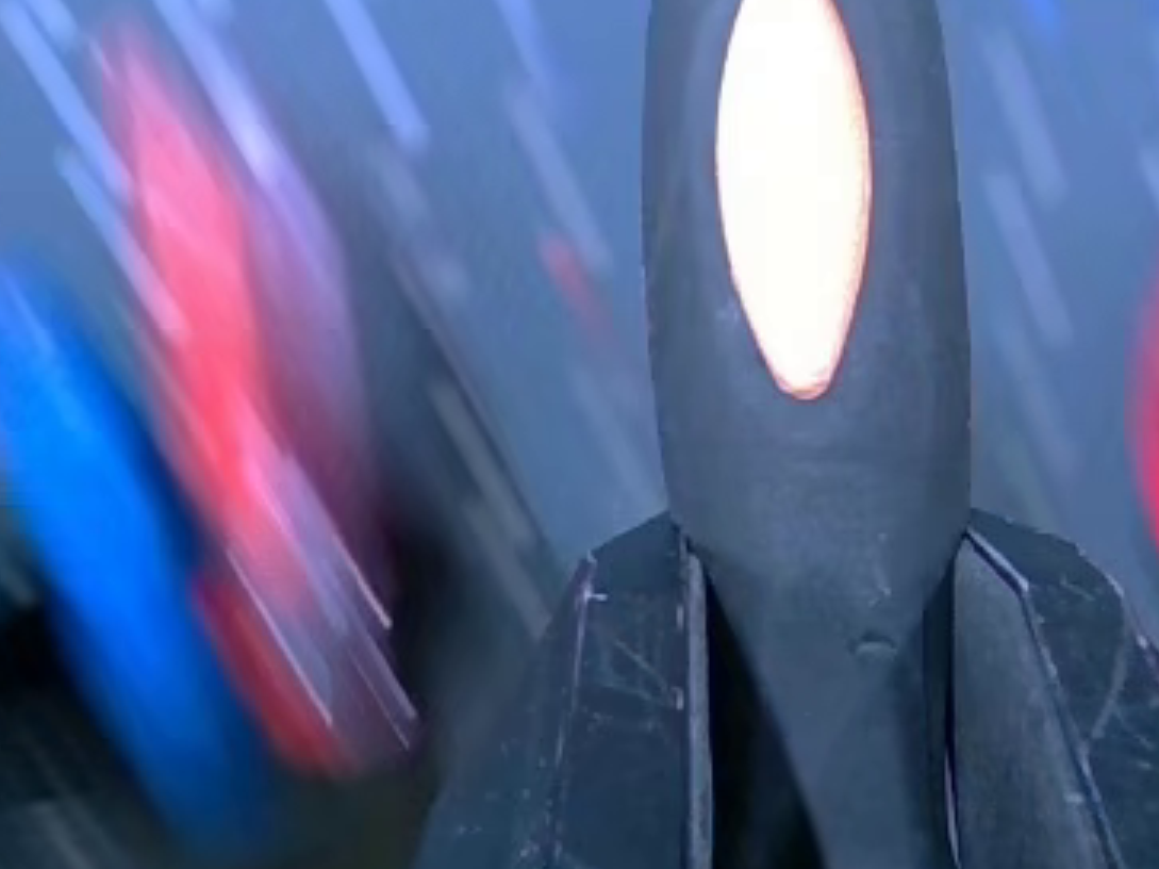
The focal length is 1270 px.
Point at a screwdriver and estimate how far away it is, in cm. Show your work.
Position in the image: (796, 263)
Opposite edges: (683, 534), (966, 513)
Size in pixels = sqrt((966 - 683)**2 + (534 - 513)**2) = 284 px
True size ~ 2.0 cm
Depth = focal length * true size / size in pixels = 1270 * 2.0 / 284 = 8.9 cm
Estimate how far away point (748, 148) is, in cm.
8.7
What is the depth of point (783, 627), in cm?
8.5
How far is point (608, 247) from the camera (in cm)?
21.3
